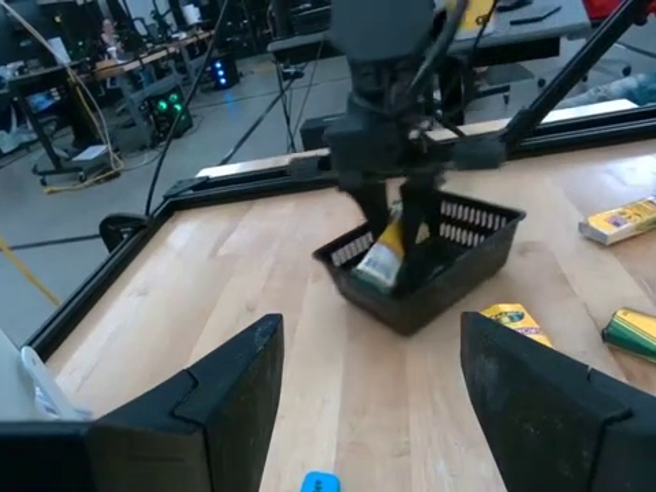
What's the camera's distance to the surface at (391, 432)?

27.9cm

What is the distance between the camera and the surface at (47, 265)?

255.9cm

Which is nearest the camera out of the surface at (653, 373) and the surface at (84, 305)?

the surface at (653, 373)

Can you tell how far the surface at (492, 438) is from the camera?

8.8cm

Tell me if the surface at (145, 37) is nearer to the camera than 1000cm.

yes

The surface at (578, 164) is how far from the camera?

54.0cm

